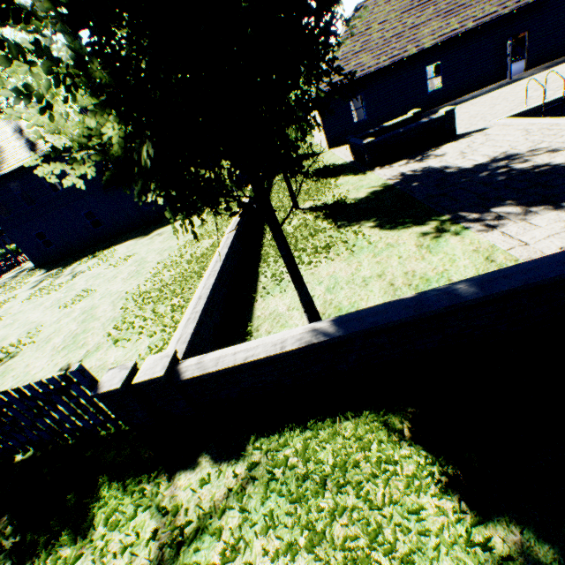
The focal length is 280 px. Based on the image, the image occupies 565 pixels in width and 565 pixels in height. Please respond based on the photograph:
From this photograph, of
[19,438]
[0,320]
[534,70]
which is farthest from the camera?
[534,70]

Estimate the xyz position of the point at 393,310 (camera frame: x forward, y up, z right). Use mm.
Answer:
(3113, -306, 1221)

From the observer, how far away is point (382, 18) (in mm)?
19188

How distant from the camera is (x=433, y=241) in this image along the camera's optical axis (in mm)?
5516

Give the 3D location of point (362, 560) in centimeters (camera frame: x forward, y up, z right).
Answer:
(209, -206, 59)

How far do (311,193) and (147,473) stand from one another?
1054 centimetres

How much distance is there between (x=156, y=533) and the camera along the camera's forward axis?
2.84 meters

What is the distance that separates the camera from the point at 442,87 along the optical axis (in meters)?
18.6

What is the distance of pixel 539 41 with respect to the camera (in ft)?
57.2

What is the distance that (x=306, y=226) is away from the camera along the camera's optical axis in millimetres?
8727

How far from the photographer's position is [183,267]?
9.75m

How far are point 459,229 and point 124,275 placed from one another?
38.9 feet

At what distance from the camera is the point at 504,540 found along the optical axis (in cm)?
199

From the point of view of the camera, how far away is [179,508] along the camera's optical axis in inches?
116

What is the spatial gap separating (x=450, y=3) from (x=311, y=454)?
87.6ft

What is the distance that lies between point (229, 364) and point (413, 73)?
74.1ft

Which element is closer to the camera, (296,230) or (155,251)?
(296,230)

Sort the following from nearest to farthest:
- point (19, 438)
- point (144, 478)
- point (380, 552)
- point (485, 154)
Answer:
point (380, 552) → point (144, 478) → point (19, 438) → point (485, 154)

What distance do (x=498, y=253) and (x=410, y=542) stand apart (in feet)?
13.9

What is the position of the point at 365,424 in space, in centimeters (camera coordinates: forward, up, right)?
(299, -150, 88)

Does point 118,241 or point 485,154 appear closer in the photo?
point 485,154

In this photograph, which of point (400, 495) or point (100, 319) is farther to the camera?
point (100, 319)

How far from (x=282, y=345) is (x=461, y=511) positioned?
2.06 metres
